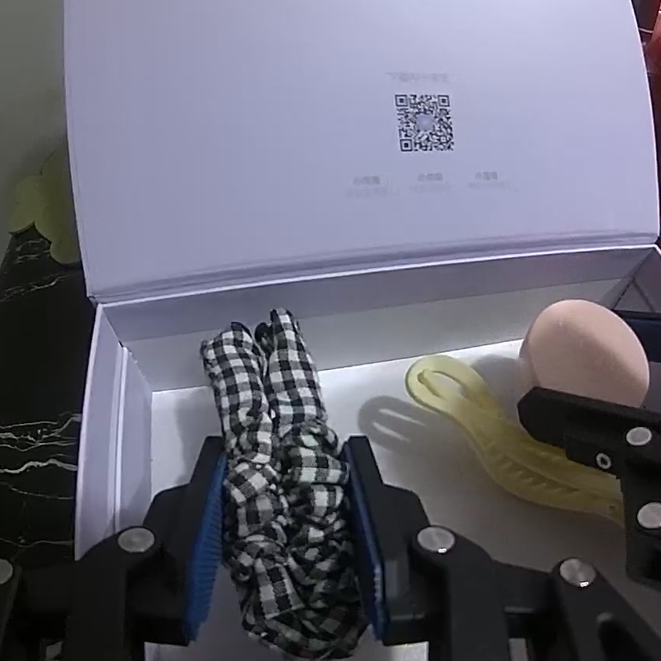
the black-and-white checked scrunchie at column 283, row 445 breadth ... 2.7cm
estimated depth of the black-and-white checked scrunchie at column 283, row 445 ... 10.7cm
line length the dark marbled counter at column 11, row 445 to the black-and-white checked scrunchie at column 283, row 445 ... 13.8cm
